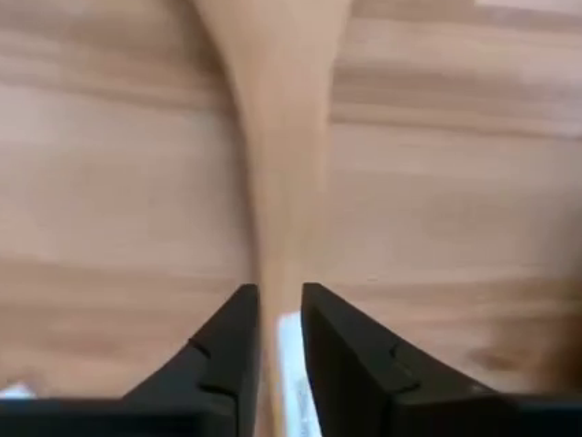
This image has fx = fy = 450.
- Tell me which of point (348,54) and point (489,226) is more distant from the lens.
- Point (489,226)
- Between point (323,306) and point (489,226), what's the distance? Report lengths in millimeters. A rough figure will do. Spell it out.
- Seventy-seven millimetres
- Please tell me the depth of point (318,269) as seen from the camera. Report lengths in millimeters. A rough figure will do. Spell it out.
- One hundred forty millimetres
